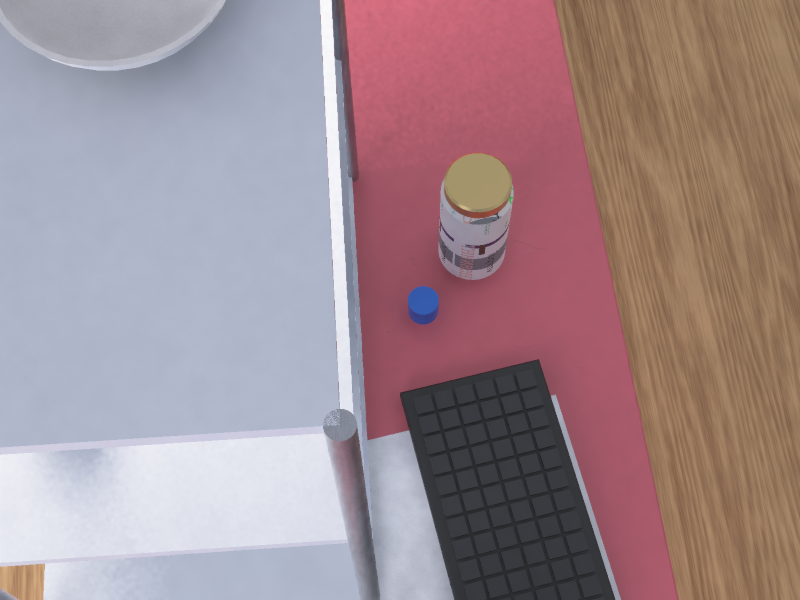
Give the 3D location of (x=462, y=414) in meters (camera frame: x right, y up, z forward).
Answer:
(0.055, -0.101, 1.105)

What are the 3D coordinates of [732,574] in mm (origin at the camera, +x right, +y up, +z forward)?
(483, -399, 1814)

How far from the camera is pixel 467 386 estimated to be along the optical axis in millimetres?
1116

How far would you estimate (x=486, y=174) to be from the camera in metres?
1.064

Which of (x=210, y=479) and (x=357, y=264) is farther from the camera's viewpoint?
(x=357, y=264)

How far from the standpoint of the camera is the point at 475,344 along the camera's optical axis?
115.0cm

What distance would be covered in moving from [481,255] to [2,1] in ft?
2.086

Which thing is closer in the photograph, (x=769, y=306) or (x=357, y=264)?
(x=357, y=264)

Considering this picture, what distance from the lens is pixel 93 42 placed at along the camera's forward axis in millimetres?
563

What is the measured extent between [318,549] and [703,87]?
4.945 ft

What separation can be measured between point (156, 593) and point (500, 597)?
0.316 meters

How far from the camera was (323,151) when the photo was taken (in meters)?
0.544

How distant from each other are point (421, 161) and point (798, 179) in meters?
1.064

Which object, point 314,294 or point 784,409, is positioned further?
point 784,409

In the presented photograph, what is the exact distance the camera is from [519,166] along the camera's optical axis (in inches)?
48.25

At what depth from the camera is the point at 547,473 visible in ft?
3.552

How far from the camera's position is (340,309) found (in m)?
0.727

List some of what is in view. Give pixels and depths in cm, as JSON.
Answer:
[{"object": "cylinder", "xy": [423, 305], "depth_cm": 114.1}]
